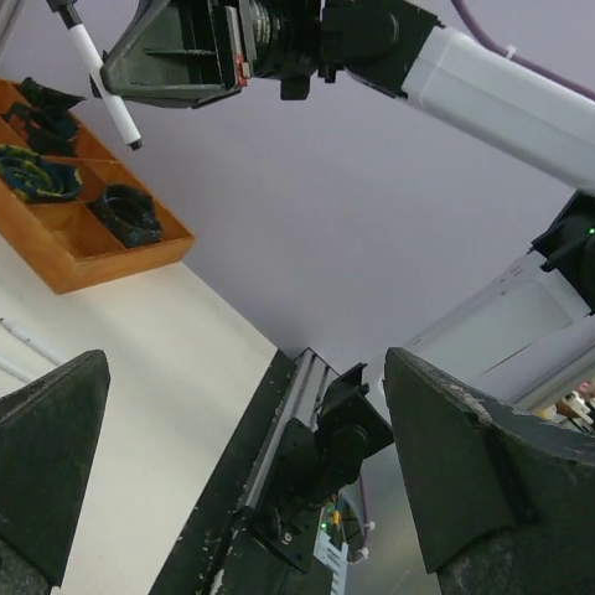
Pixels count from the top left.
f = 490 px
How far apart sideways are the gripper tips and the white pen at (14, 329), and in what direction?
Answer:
Left 212mm.
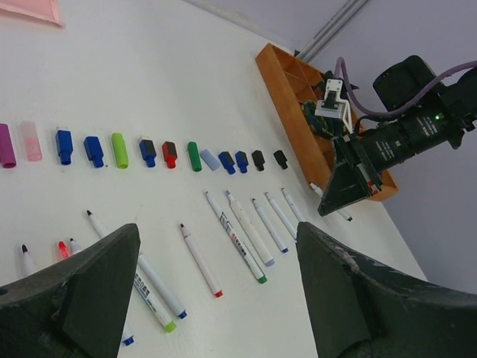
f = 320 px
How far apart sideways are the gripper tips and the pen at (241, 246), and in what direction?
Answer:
Right 27mm.
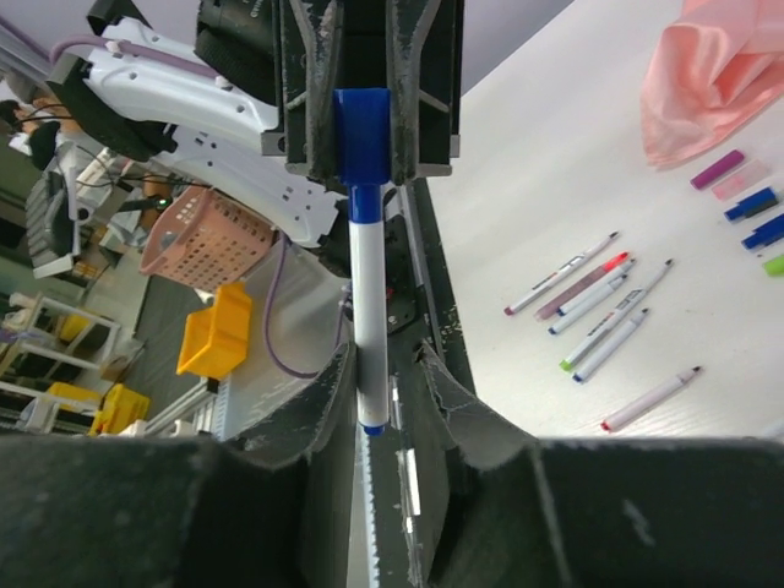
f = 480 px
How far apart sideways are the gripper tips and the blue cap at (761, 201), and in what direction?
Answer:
Right 297mm.
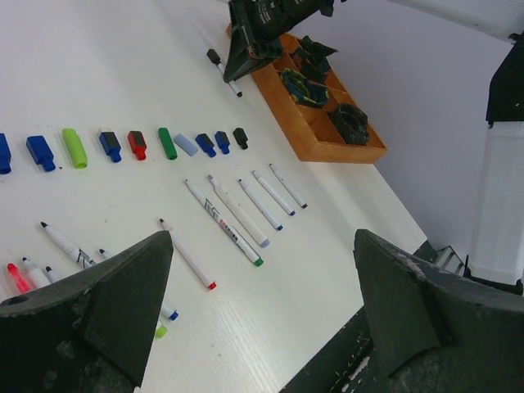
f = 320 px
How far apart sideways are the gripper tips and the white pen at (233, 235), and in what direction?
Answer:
Left 34mm.
